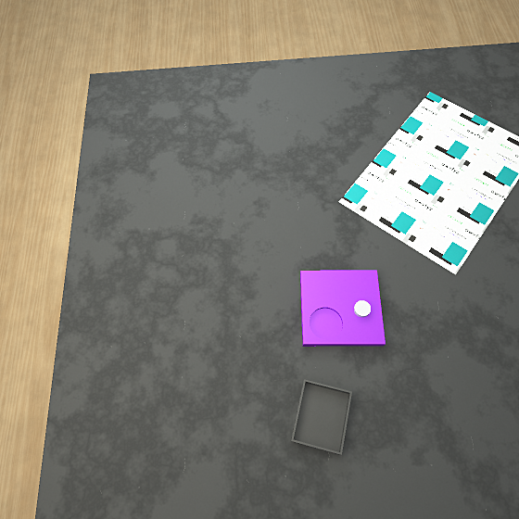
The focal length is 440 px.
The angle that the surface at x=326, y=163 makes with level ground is 0 deg.
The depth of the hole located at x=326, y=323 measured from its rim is 0.005 metres.
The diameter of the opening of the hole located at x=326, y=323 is 0.047 metres.
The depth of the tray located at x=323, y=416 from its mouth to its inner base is 0.012 metres.
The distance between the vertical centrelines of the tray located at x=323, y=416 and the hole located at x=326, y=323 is 0.124 metres.
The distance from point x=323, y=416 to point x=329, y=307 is 0.148 metres.
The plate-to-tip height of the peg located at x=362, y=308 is 0.007 metres.
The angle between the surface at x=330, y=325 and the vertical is 90 deg.
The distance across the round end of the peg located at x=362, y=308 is 0.023 metres.
